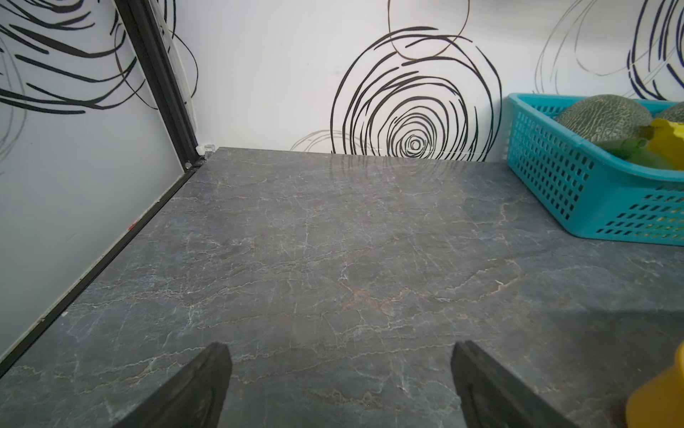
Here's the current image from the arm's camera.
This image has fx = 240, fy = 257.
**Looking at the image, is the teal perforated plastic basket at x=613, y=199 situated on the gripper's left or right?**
Right.

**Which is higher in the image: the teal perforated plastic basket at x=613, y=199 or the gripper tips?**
The teal perforated plastic basket at x=613, y=199.

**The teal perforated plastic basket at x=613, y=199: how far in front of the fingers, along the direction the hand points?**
6.6 inches.

